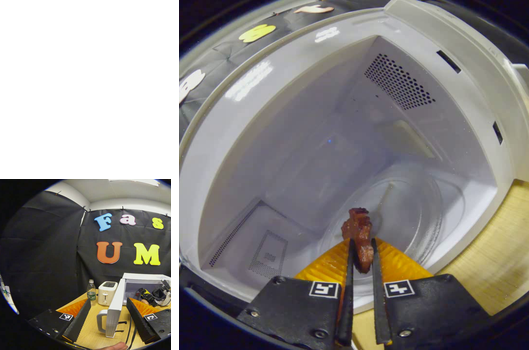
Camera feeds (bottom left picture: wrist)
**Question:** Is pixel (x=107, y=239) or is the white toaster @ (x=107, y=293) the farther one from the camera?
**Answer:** Pixel (x=107, y=239).

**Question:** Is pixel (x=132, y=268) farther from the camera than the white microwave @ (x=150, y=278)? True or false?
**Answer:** True.

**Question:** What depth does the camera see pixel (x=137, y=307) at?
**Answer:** 79 millimetres.

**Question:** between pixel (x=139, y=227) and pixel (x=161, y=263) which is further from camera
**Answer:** Pixel (x=139, y=227).

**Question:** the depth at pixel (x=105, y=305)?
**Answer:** 436 millimetres.

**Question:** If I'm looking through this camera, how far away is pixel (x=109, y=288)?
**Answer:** 428 millimetres.

